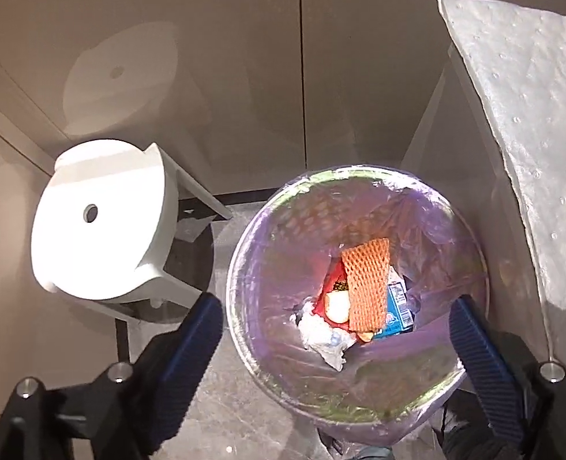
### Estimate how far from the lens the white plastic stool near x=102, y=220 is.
Around 53.0 cm.

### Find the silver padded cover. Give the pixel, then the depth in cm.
x=543, y=136, 20.5 cm

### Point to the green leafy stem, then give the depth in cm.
Can't see any green leafy stem.

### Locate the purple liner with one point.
x=284, y=391

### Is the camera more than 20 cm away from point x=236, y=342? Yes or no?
Yes.

